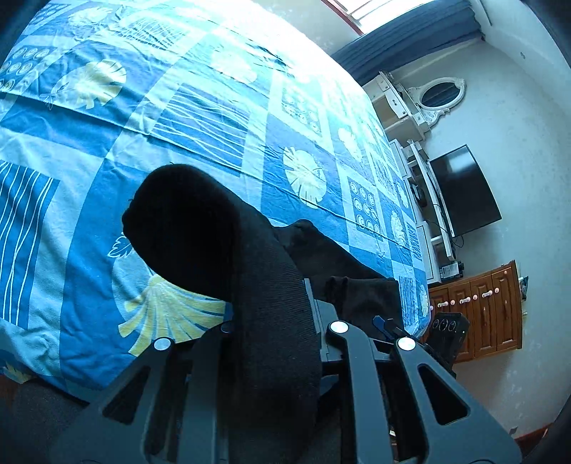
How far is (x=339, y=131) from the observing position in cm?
63.4

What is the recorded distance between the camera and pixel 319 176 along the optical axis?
0.447 metres

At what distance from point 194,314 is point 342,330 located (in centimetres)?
17.4

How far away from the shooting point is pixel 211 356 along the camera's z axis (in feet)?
0.203

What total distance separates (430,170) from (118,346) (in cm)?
243.9

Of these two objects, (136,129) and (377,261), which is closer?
(136,129)

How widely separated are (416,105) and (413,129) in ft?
1.722

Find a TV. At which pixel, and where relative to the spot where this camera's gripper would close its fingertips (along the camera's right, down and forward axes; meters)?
[464, 192], offset (1.618, -0.375, 1.340)

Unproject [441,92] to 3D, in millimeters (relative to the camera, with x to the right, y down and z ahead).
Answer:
(2091, -1842, 1927)

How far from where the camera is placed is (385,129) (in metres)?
2.078

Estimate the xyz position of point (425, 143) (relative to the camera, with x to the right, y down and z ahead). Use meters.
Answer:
(1.680, -1.043, 2.084)

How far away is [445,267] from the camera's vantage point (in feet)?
4.951

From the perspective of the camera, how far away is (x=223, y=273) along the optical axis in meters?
0.112

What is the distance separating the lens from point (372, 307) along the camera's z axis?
380 millimetres

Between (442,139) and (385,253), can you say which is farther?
(442,139)

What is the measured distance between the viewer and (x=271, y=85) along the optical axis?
461mm

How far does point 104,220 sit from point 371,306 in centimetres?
43.2

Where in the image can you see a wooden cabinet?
[479,309]

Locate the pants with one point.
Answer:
(228, 256)

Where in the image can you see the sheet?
(88, 222)

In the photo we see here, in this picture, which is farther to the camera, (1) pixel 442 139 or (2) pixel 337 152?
(1) pixel 442 139
